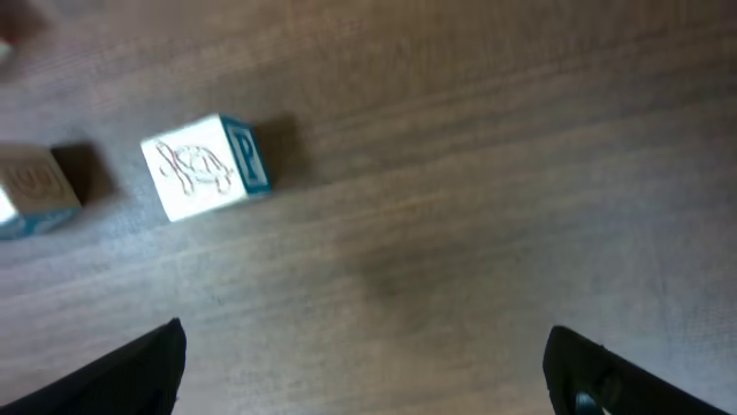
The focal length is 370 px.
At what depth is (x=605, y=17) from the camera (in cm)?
14.4

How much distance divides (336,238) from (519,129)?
0.087 meters

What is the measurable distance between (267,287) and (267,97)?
0.264 ft

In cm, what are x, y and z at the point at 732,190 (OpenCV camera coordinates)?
(14.6, -0.6, 14.7)

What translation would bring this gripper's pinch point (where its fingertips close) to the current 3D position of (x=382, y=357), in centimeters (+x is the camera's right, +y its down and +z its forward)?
(0.8, 3.1, 6.7)

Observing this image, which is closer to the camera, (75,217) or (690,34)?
(690,34)

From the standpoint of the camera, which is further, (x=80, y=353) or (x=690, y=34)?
(x=80, y=353)

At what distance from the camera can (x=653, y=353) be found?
6.07 inches

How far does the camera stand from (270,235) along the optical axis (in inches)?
6.29

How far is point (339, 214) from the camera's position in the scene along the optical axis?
0.157m

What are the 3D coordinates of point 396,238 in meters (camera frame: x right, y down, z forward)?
(0.013, 0.013, 0.157)

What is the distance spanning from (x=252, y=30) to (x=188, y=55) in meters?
0.029

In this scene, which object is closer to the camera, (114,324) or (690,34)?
(690,34)

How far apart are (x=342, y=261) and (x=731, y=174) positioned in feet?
0.522

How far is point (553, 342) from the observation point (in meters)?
0.092

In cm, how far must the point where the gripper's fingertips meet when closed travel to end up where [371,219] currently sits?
6.8

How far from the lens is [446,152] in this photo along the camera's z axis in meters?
0.152

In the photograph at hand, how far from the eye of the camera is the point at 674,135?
0.146m

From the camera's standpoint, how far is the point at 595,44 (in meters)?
0.145

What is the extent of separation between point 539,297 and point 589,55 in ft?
0.324

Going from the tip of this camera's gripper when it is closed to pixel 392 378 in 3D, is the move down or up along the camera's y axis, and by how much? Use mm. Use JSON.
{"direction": "down", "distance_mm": 40}

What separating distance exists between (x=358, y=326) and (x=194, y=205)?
8.3cm

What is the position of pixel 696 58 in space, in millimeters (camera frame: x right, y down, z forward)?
(128, -57, 143)

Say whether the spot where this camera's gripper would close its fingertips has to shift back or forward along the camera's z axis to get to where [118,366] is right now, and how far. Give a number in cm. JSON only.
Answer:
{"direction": "back", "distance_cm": 2.4}

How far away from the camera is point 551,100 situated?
148 mm
